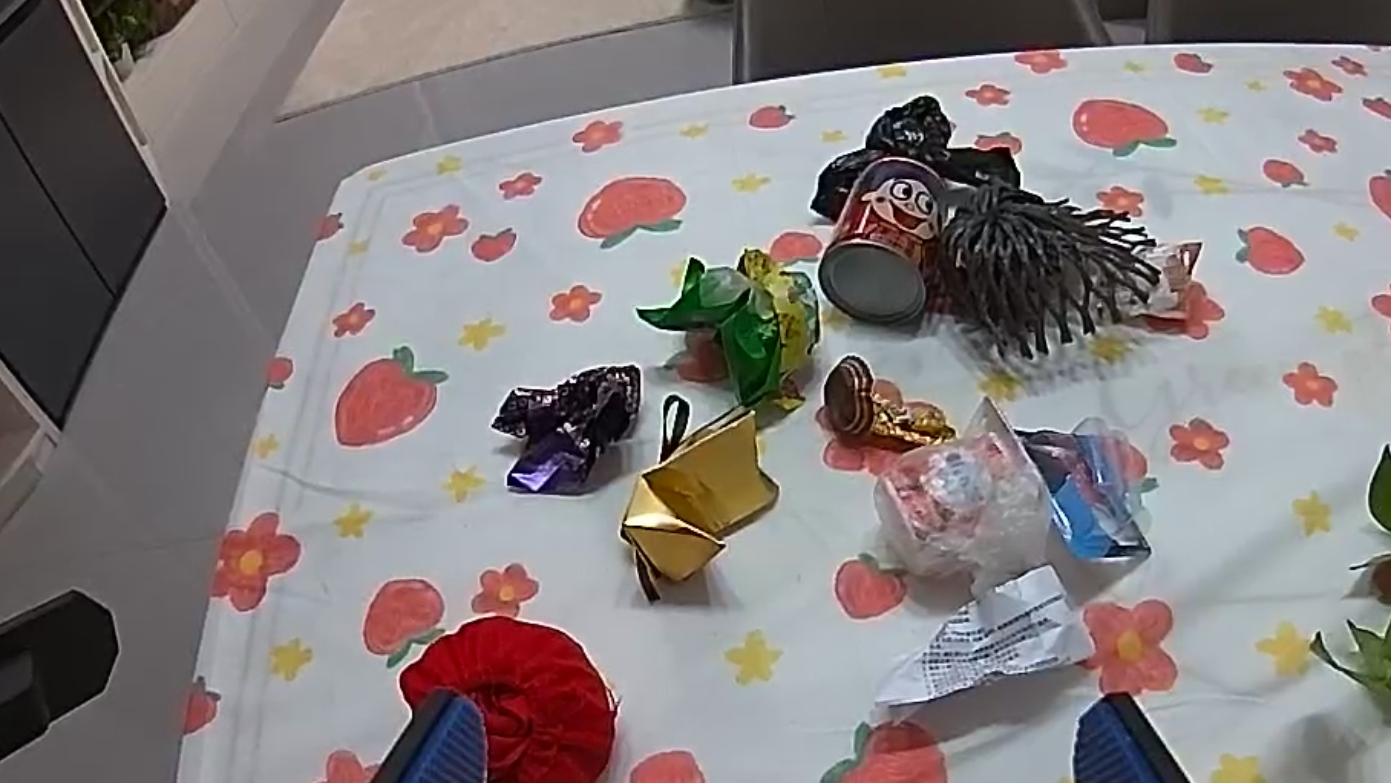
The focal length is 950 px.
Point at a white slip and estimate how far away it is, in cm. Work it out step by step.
Position in the image: (988, 651)
Edge pixels: (895, 666), (1075, 611)
Span in the image = sqrt((1075 - 895)^2 + (666 - 611)^2) = 188 px
True span: about 8.1 cm
Depth = focal length * true span / span in the image = 950 * 8.1 / 188 = 40.9 cm
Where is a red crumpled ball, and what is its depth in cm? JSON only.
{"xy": [513, 713], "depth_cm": 36.0}
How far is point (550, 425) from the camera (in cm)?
51.1
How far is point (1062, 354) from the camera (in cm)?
52.3
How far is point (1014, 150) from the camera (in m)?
0.649
